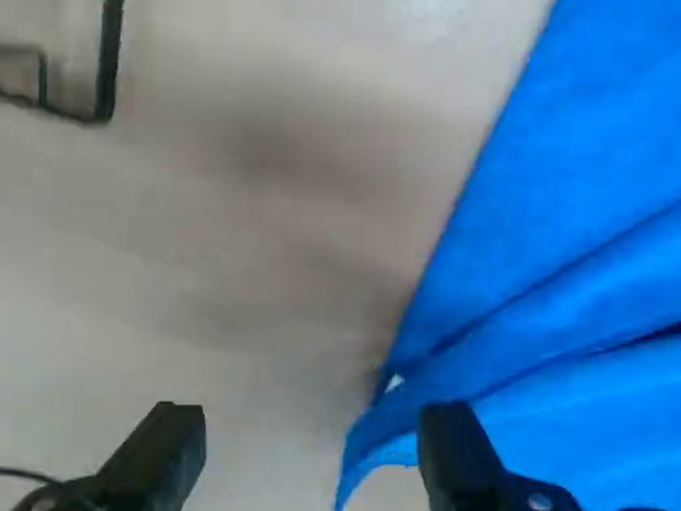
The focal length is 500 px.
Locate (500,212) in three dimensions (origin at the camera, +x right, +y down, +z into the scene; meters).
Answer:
(0.073, -0.020, 0.228)

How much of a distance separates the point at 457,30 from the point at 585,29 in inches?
1.97

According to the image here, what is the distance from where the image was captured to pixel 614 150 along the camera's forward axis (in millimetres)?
213

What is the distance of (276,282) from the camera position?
256 mm

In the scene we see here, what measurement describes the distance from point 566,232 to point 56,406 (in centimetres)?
30.4

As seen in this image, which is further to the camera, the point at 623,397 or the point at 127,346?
the point at 127,346

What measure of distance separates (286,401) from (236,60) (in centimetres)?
18.1

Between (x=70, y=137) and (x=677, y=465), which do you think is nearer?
(x=70, y=137)

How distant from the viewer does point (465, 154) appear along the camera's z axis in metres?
0.221

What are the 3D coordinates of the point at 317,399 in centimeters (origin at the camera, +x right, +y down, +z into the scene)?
(-1.3, 8.1, 28.1)

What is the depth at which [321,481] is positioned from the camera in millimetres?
305

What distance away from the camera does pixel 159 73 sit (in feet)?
0.729

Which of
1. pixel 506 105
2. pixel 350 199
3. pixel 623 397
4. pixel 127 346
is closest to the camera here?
pixel 506 105

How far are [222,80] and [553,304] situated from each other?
185 mm

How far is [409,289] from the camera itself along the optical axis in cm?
25.0

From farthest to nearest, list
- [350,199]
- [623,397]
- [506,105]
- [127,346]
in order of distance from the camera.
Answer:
[127,346] → [623,397] → [350,199] → [506,105]

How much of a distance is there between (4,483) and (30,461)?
0.030 m

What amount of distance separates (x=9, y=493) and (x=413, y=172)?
0.340m

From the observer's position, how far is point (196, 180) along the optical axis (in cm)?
23.9

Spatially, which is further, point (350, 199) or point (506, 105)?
point (350, 199)

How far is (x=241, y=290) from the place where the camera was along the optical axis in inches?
10.21

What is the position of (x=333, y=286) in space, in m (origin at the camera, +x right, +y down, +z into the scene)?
(-0.003, 0.016, 0.253)

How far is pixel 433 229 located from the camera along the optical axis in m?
0.236
